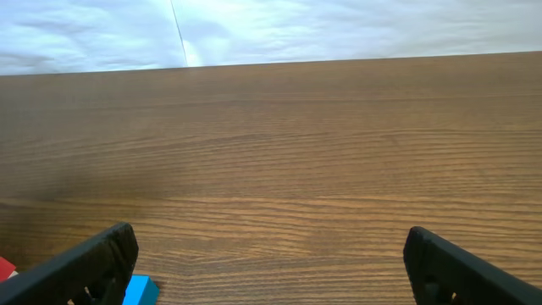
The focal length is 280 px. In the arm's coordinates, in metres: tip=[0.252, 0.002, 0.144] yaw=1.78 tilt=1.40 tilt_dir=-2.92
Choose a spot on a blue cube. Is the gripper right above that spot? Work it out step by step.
Blue cube: pixel (140, 291)
Spot straight below the gripper: below the picture
Error right in the picture: about -0.113 m
Error up in the picture: about 0.042 m
Picture right, in the arm's axes = (cos(yaw), sin(yaw)) = (cos(1.78), sin(1.78)) = (-0.208, 0.978)
Picture up, in the arm's axes = (-sin(yaw), cos(yaw)) = (-0.978, -0.208)
Move = error right * picture right + error up * picture up = -0.113 * (-0.208, 0.978) + 0.042 * (-0.978, -0.208) = (-0.018, -0.119) m
Target = tip + move = (0.252, 0.002) + (-0.018, -0.119) = (0.234, -0.117) m
Length of the move = sqrt((-0.018)^2 + (-0.119)^2) = 0.120 m
Lined up (within 0.02 m)? 0.120 >= 0.02, so no
